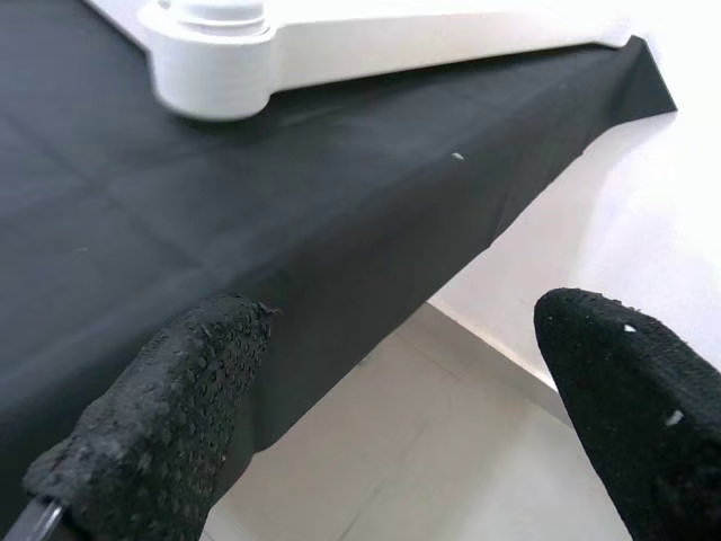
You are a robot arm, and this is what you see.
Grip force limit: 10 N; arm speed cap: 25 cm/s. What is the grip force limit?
The grip force limit is 10 N.

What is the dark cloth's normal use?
Covering a table

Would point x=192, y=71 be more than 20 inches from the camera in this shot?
no

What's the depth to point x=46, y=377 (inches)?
4.6 inches

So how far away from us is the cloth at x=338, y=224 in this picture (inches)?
7.4 inches

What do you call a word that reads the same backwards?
A palindrome

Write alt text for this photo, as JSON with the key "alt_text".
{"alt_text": "Two dark, rough-textured gripper fingers beside a surface draped in dark cloth, with a white object on top and a pale floor below."}

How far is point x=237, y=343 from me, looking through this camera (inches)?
3.2 inches

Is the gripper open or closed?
Open

